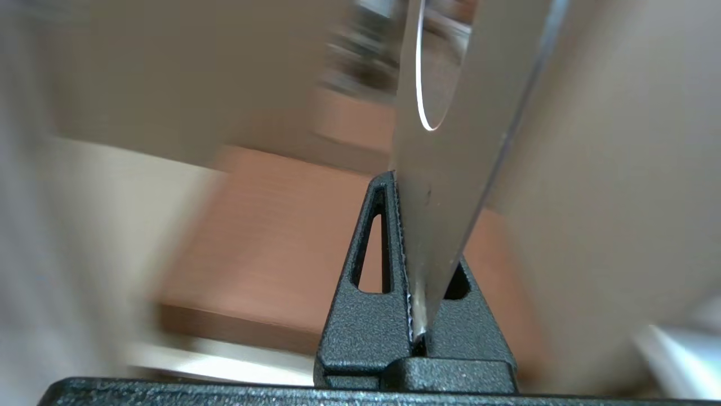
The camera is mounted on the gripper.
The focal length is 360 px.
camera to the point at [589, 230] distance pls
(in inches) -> Estimated at 24.2 in.
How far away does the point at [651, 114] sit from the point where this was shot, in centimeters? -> 53.9 cm from the camera.
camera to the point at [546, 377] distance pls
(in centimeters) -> Roughly 64.4 cm.
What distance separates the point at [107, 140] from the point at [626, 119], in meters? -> About 1.078 m, straight-line.
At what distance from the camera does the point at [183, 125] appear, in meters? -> Approximately 0.842 m.
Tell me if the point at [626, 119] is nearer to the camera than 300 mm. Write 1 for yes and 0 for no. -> 0
